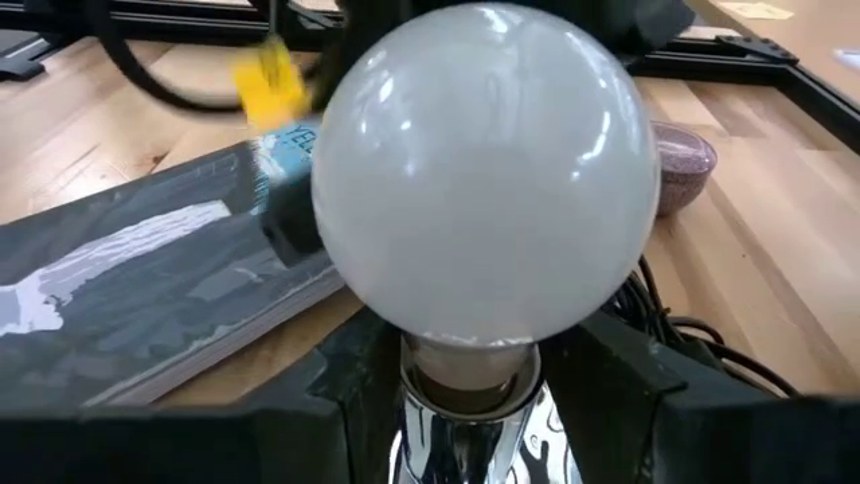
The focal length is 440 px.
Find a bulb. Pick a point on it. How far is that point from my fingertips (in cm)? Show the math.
Where the fingertips would meet: at (470, 317), depth ≈ 10.9 cm
Bulb: at (485, 179), depth ≈ 5.7 cm
Ahead = object depth - fingertip depth = 5.7 - 10.9 = -5.2 cm
Right of the fingertips ≈ -0.3 cm
Down from the fingertips ≈ -2.7 cm
Total distance = √(ahead² + right² + down²) = √((-5.2)² + (-0.3)² + (-2.7)²) = 5.9 cm
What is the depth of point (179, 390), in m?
0.179
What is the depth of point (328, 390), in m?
0.060
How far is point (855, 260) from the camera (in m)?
0.260
